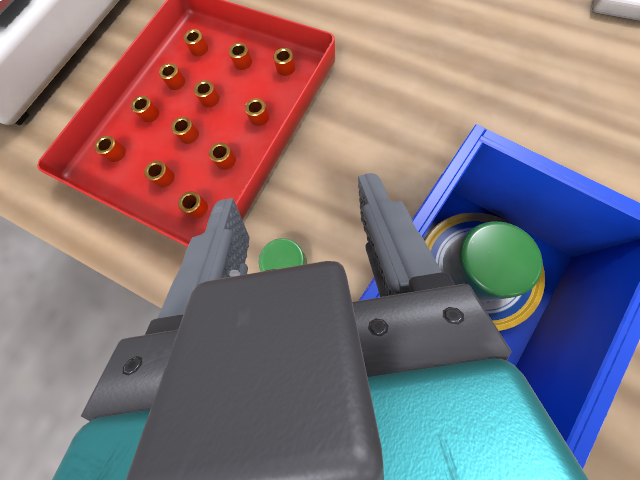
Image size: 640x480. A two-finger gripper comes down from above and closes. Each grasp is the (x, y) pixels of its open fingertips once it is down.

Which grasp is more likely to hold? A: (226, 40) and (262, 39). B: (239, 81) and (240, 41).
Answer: B

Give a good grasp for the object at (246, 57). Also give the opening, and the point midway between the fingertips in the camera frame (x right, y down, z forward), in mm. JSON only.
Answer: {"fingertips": [[225, 67], [258, 54]], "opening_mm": 46, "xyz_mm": [-102, -235, 375]}

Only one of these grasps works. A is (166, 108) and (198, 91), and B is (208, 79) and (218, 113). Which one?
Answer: B

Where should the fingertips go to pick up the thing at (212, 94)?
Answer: [[193, 106], [225, 88]]

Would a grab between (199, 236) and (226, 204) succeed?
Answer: No

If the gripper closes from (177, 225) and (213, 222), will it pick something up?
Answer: No

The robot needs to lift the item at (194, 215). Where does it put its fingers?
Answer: [[182, 223], [209, 191]]

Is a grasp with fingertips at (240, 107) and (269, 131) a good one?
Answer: Yes

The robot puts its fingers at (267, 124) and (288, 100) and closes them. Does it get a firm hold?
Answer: No

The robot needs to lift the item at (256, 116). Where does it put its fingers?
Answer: [[241, 123], [276, 109]]

